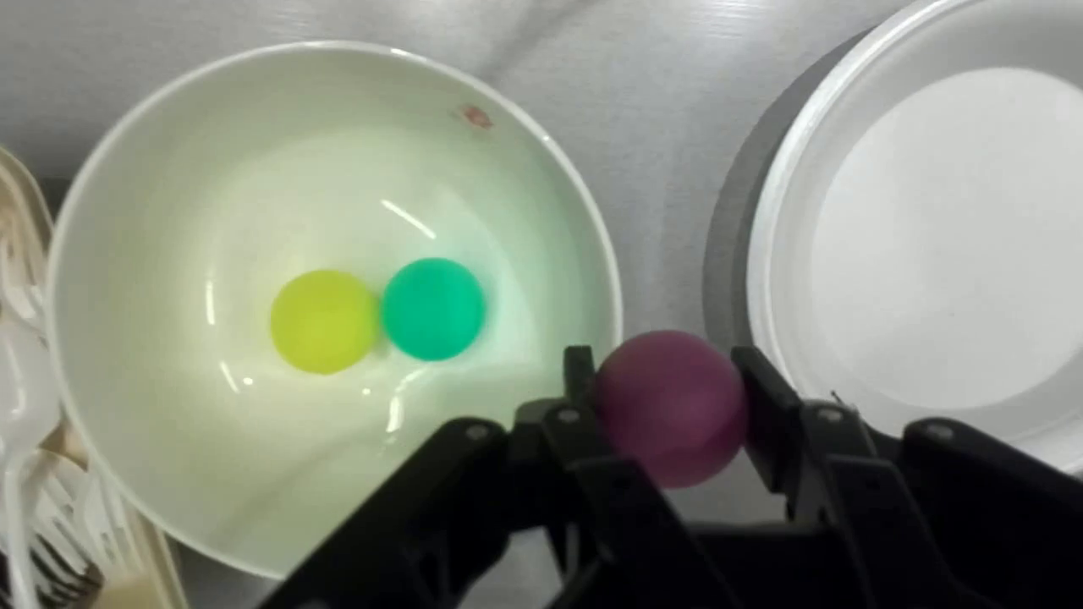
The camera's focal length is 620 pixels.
(1) Could a parallel gripper set to 5 centimetres close around the yellow ball located at x=323, y=321?
Solution: Yes.
(2) Judging by the image, how wide do you think the green ball located at x=433, y=308 is in centimeters? A rough figure will do. Just the number.
Solution: 4
(3) distance from camera to the green ball located at x=433, y=308 in centimeters? A rough figure will do. Just the number.
Solution: 23
